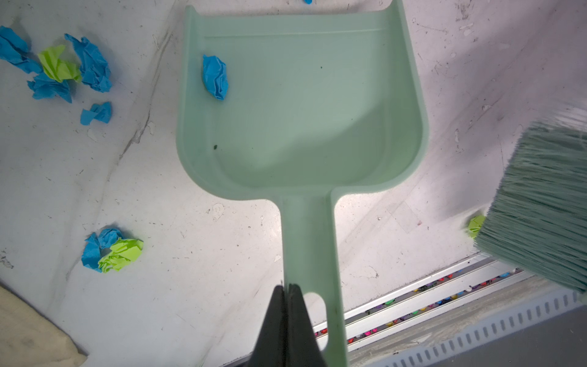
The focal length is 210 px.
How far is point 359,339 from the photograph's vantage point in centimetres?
26.8

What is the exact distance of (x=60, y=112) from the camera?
183mm

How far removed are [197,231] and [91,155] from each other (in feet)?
0.38

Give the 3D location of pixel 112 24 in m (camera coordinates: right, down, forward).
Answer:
(-0.141, -0.118, 0.166)

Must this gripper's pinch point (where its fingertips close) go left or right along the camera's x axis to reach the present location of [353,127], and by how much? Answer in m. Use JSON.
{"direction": "right", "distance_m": 0.049}

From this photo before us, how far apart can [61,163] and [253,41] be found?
8.19 inches

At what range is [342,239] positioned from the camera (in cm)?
22.3

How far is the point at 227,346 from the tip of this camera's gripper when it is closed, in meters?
0.23

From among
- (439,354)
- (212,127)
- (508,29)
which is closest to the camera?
(212,127)

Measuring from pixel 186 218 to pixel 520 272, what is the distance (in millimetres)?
392

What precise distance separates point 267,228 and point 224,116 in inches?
4.48

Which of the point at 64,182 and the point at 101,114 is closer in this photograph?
the point at 101,114

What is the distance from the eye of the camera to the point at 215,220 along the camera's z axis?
0.21 m

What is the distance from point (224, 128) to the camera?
15.5cm

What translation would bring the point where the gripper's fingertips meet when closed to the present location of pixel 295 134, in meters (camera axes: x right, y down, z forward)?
(0.006, -0.083, 0.059)

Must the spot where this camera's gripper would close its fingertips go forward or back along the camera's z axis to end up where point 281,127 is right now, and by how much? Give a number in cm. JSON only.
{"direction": "forward", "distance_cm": 6.1}

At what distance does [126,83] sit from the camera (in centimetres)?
17.8

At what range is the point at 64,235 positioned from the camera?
0.705 feet

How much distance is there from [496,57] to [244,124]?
22.5cm

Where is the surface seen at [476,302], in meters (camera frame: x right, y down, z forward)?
(0.231, 0.139, 0.253)

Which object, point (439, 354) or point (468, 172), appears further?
point (439, 354)

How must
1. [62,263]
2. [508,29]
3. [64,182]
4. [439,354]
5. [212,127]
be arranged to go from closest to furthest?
1. [212,127]
2. [508,29]
3. [64,182]
4. [62,263]
5. [439,354]

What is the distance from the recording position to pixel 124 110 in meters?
0.18

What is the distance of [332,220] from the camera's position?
0.09 m

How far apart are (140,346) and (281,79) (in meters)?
0.33

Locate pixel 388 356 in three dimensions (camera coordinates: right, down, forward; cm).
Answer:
(13.2, 21.6, 27.1)
